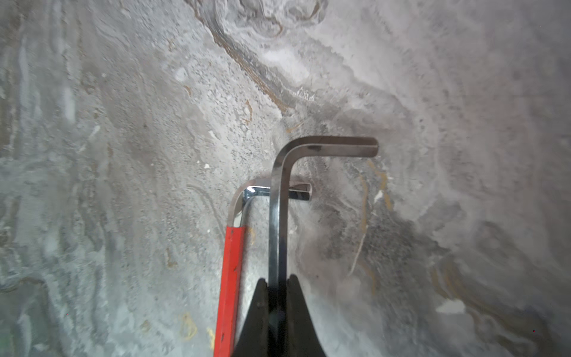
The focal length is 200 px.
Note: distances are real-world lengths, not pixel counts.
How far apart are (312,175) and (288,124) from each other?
35 mm

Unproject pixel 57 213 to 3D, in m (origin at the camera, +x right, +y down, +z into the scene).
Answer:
(-0.183, 0.031, 0.170)

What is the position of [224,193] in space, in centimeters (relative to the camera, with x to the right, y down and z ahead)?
(-3.3, 1.2, 13.6)

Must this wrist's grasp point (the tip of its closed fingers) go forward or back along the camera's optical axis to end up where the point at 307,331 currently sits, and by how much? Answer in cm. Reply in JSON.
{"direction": "back", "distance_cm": 3.2}

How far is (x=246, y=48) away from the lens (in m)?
0.142

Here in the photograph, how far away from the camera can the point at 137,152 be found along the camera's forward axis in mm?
156

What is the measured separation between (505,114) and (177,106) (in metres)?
0.200

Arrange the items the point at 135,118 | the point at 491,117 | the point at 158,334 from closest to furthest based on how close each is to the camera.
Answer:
the point at 491,117 → the point at 158,334 → the point at 135,118

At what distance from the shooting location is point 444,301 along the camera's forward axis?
103 mm

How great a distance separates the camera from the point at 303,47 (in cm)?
13.2

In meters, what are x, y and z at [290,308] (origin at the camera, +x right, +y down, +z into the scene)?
(0.007, 0.046, 0.073)

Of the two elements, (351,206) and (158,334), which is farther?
(158,334)

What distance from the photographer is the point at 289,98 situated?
13.2 centimetres

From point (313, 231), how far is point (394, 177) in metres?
0.055

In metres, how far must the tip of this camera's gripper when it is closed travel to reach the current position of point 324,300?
0.043

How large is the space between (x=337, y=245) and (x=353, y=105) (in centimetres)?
8.0

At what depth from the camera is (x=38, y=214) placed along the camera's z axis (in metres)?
0.175

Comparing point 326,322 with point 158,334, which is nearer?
point 326,322

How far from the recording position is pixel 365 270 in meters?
0.113

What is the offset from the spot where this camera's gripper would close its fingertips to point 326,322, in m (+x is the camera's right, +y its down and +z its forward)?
(0.033, 0.030, 0.021)

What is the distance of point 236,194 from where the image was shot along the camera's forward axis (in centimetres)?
13.4

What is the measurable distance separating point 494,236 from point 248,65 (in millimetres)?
169

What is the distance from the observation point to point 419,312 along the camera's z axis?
0.105m

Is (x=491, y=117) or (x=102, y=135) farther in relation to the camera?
(x=102, y=135)

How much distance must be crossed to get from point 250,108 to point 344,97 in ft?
0.201

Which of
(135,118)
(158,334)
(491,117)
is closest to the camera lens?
(491,117)

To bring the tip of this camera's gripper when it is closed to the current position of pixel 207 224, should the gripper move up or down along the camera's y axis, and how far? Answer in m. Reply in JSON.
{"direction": "up", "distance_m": 0.018}
